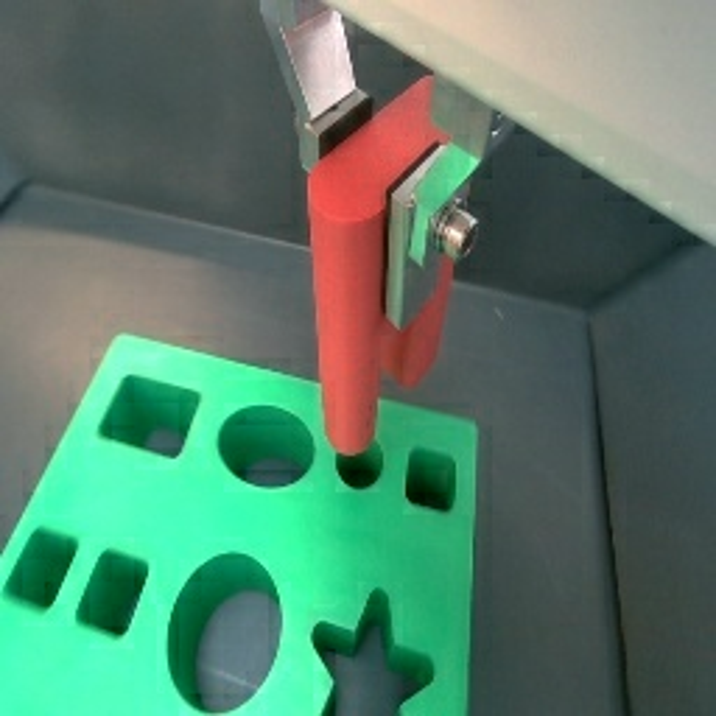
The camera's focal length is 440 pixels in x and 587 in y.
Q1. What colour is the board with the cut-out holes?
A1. Bright green

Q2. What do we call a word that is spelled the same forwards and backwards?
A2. It is called a palindrome.

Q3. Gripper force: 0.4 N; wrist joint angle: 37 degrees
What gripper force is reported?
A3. 0.4 N

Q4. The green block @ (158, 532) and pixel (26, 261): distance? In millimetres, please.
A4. 279

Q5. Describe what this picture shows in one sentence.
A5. A gripper with metal fingers holds a red piece with a rounded front edge above a green board with variously shaped holes, inside a grey bin.

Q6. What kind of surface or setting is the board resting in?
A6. A plain grey bin

